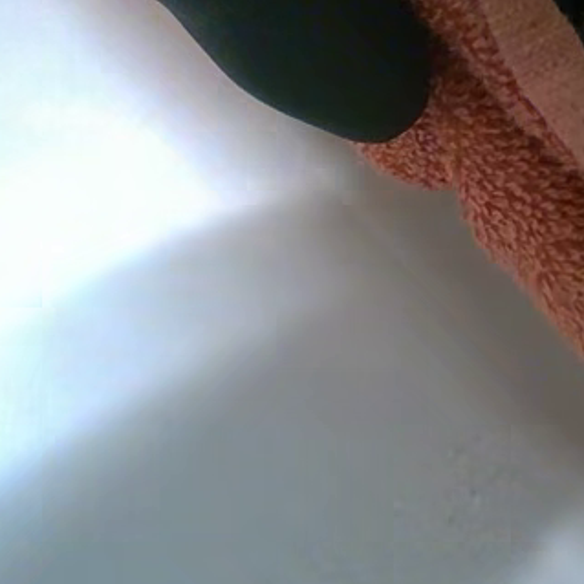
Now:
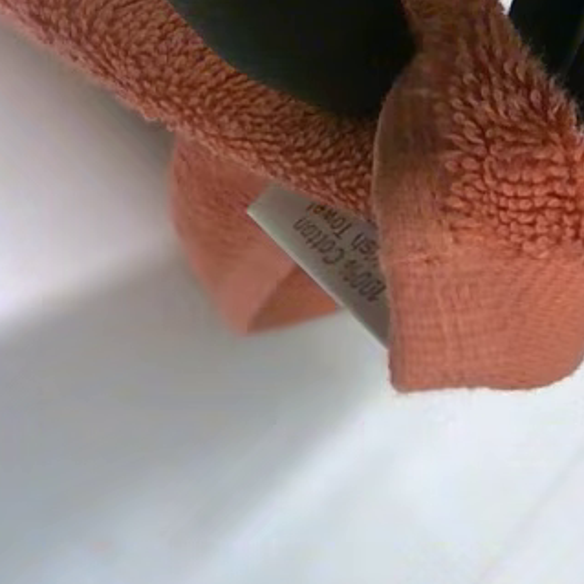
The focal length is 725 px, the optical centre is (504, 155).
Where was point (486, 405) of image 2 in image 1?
out of view
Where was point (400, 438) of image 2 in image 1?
out of view
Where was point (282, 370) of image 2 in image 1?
out of view
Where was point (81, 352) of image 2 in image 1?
out of view
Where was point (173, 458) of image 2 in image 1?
out of view
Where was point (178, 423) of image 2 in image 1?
out of view
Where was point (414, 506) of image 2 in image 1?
out of view
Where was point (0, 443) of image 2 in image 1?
out of view
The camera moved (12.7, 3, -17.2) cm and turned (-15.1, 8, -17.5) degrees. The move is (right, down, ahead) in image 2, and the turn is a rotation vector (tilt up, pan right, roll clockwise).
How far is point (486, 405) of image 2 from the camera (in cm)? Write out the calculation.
Same point in image 1: out of view, so can't triangulate
Estimated depth: about 37.4 cm
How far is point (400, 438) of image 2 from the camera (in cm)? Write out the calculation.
Same point in image 1: out of view, so can't triangulate
Estimated depth: about 33.4 cm
